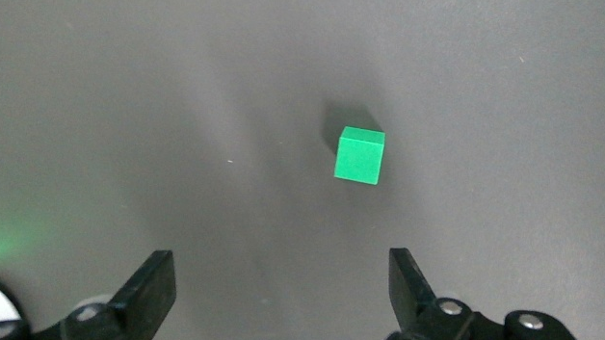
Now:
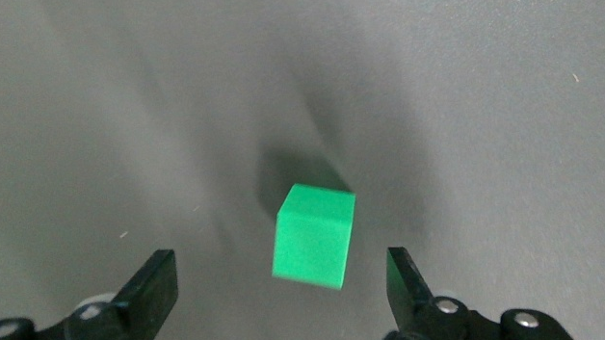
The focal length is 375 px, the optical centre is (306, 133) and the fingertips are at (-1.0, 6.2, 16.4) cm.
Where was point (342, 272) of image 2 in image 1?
[377, 173]
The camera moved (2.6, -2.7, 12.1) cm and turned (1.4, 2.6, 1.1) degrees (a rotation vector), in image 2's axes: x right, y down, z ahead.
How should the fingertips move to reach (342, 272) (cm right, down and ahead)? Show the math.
In image 1: (377, 173)
Lens distortion: small
Without the rotation = (377, 173) rotated by (-1.4, -2.6, -1.1) degrees = (361, 181)
Shift in y = 181 - 272 = -91 px
Pixels from centre = 181 - 133 = 48 px
Depth = (focal length · move down - pixels from centre · move ahead) / shift = (375 · (-2.7) - 48 · 12.1) / (-91) = (-1012.5 - 580.8) / (-91) = -1593.3 / (-91) = 17.5 cm
Right of the camera = (x - centre x) · depth / focal length = (342 - 306) · 17.5 / 375 = 1.7 cm
Down from the camera = (y - centre y) · depth / focal length = (272 - 133) · 17.5 / 375 = 6.5 cm
From the fingertips = (right, down, depth) - fingertips = (1.7, 6.5, 17.5) - (-1.0, 6.2, 16.4) = (2.7, 0.3, 1.1) cm
Between the fingers? maybe
